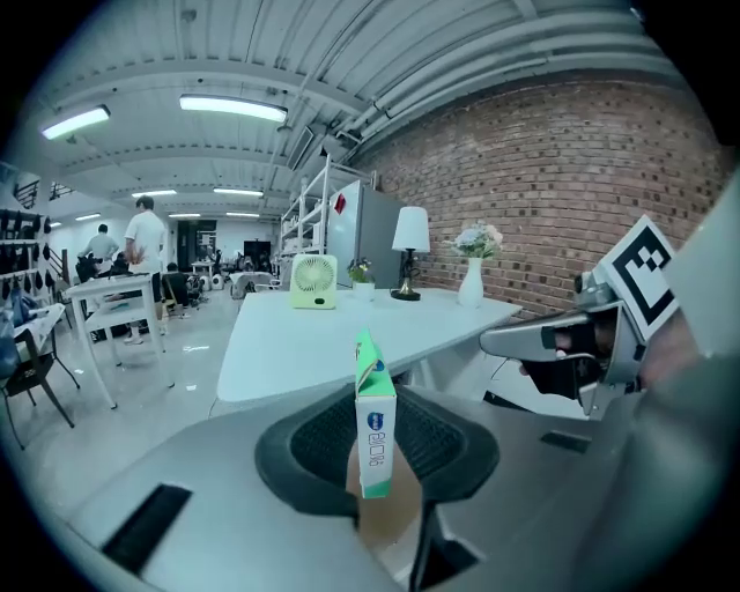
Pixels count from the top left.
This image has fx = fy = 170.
Query: Camera distance of the point at (x=489, y=236)? [meters] Use a full sentence.
Result: The camera sees the point at (x=489, y=236) at a depth of 0.61 metres.
Query: Any box in view?
Result: yes
